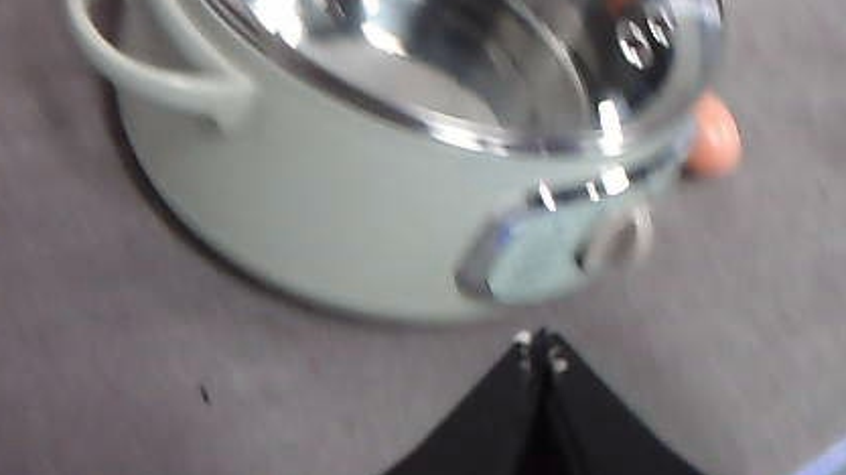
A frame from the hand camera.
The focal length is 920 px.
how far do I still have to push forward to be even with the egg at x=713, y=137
16in.
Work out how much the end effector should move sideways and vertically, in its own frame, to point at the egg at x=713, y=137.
4in to the right; 4in down.
